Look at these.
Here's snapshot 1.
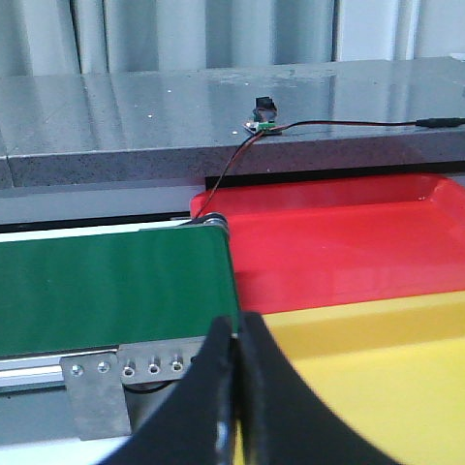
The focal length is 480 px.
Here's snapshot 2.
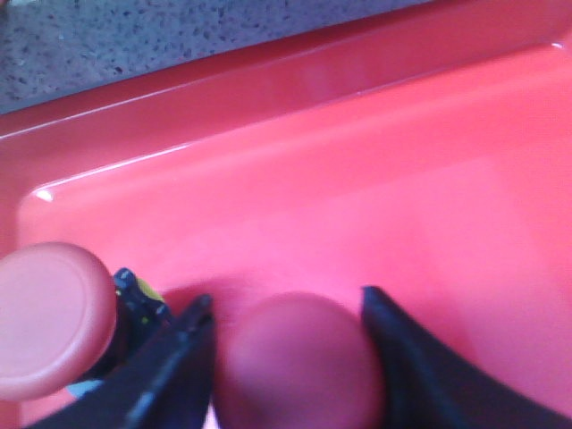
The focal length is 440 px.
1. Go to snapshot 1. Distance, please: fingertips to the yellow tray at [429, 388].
271mm away.
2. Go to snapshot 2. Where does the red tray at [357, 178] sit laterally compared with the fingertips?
For the red tray at [357, 178]: 31mm right.
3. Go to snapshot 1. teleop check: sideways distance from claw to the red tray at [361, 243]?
It comes to 136mm right.
